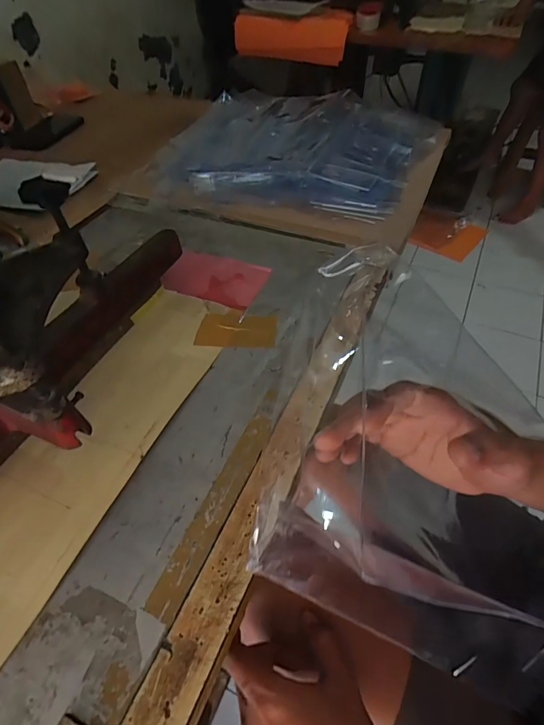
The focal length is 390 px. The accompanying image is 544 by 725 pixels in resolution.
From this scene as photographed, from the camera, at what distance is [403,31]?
1876 mm

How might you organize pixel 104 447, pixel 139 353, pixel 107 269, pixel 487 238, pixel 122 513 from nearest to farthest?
pixel 122 513
pixel 104 447
pixel 139 353
pixel 107 269
pixel 487 238

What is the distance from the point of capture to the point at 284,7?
1.91m

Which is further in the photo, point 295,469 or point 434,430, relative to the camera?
point 295,469

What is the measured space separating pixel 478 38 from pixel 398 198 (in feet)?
7.10

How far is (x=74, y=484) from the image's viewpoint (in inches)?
12.25

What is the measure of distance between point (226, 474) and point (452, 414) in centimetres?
17.5

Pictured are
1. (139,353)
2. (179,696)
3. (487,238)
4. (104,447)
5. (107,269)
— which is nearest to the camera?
(179,696)

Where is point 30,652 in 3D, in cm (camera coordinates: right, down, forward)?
(-15.1, 18.1, 24.5)

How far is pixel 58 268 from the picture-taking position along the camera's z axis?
12.39 inches

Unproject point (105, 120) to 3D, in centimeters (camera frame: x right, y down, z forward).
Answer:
(-36.8, -53.6, 86.9)

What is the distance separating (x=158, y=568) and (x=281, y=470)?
4.45 inches

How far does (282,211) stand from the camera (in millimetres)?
567

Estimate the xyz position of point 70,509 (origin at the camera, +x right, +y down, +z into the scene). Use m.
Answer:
(-0.153, 0.112, 0.299)

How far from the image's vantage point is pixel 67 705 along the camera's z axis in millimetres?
228

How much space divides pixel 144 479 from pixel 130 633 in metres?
0.10

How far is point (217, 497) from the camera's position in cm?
30.5

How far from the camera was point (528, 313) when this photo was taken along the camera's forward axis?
178.1cm

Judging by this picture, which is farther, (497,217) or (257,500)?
(497,217)

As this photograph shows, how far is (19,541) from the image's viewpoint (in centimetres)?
28.6

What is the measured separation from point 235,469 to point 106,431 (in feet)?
0.39

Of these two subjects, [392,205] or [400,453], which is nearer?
[400,453]

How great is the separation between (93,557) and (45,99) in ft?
3.55
